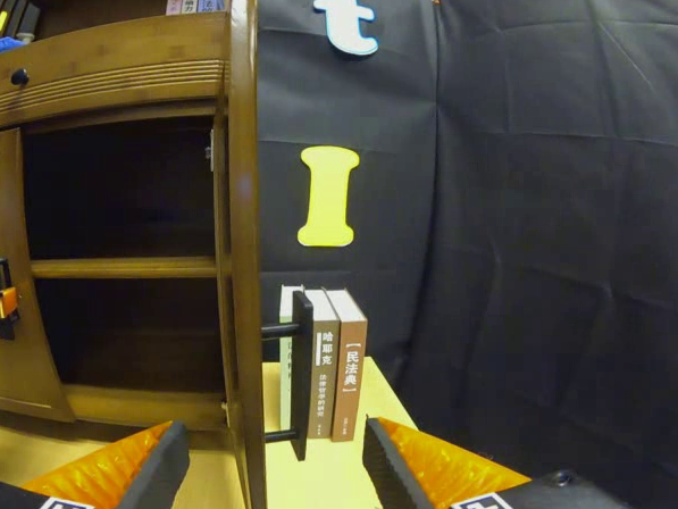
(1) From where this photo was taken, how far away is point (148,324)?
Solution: Roughly 0.793 meters.
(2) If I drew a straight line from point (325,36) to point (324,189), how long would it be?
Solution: They're about 0.540 meters apart.
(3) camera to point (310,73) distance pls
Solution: Around 0.926 meters.
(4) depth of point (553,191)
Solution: Maybe 0.776 meters.
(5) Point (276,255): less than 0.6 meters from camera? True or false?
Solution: False.
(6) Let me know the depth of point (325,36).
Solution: Maybe 0.913 meters.
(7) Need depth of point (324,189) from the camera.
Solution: Its depth is about 1.021 meters.
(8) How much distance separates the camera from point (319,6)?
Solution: It's 0.870 meters away.
